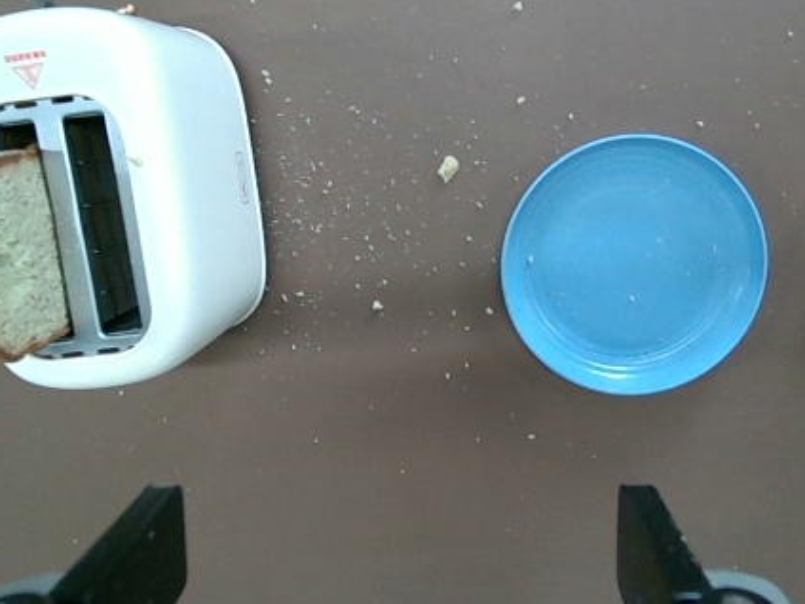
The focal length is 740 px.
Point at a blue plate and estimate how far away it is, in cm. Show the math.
Location: (636, 257)
Edge pixels: (502, 264), (766, 264)
Apparent span = 766 − 502 = 264 px
Physical span ≈ 19.7 cm
Depth = focal length × physical span / apparent span = 740 × 19.7 / 264 = 55.2 cm
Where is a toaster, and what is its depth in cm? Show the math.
Location: (130, 105)
Edge pixels: (71, 9), (145, 378)
Apparent span = √((145 − 71)² + (378 − 9)²) = 376 px
Physical span ≈ 21.2 cm
Depth = focal length × physical span / apparent span = 740 × 21.2 / 376 = 41.7 cm
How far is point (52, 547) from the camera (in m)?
0.621
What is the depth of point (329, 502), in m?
0.606
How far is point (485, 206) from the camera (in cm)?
56.9
